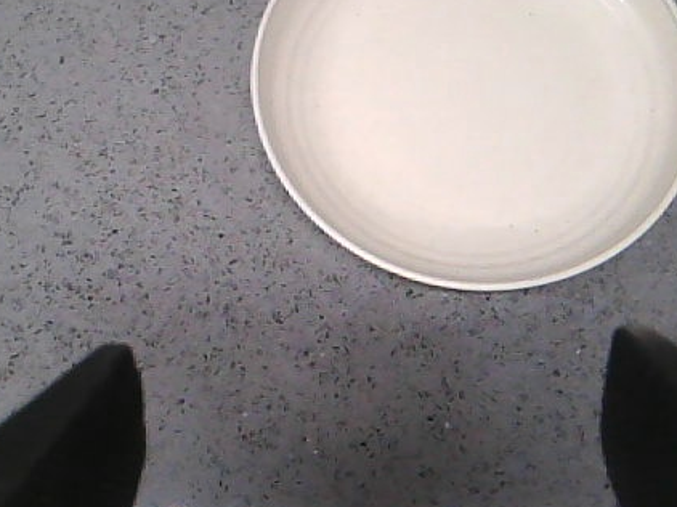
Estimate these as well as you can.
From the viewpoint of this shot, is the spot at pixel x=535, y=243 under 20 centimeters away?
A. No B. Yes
A. No
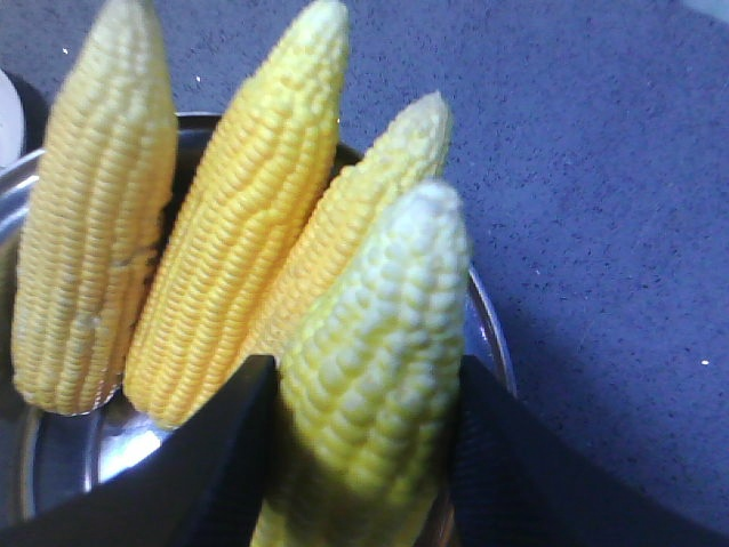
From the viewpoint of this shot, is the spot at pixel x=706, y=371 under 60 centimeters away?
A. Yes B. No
A. Yes
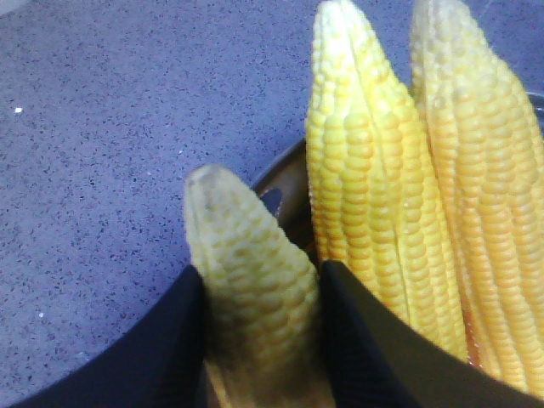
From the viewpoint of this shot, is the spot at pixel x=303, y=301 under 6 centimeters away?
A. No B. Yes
A. No
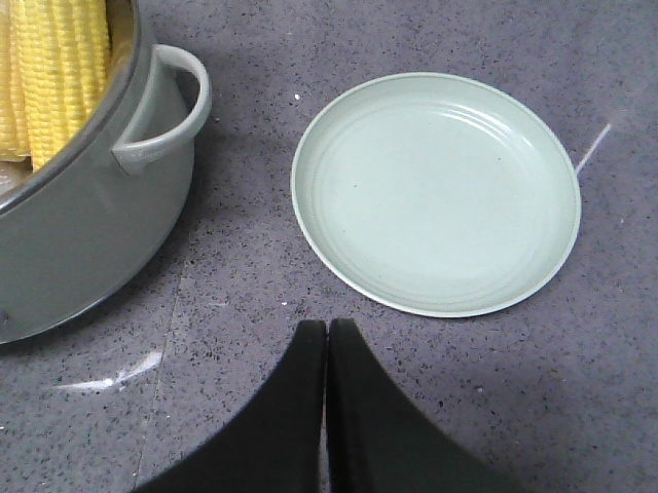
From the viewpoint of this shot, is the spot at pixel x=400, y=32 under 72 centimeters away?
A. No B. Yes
B. Yes
